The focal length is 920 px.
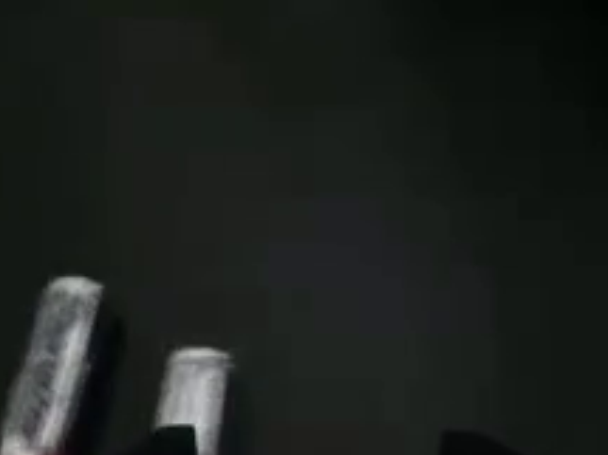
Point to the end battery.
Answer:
(188, 419)

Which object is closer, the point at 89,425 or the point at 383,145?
the point at 89,425

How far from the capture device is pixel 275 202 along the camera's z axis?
147 millimetres

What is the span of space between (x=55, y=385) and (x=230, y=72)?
64 millimetres

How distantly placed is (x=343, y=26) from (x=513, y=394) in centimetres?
7.1

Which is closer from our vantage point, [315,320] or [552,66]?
[315,320]

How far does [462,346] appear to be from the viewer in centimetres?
13.3

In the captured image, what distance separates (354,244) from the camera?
0.14 meters

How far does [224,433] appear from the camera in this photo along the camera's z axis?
0.13 m

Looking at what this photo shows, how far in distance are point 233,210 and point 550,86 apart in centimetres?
5.5

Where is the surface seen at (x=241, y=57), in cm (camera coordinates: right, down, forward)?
(-1.1, -2.9, 16.2)

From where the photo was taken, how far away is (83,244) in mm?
145

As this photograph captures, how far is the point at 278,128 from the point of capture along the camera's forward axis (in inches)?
6.07

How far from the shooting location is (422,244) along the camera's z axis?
0.465 ft

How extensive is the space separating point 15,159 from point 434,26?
0.07 m

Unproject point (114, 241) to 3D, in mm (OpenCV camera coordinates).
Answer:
(-30, 2, 145)

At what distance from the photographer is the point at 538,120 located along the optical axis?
152 millimetres
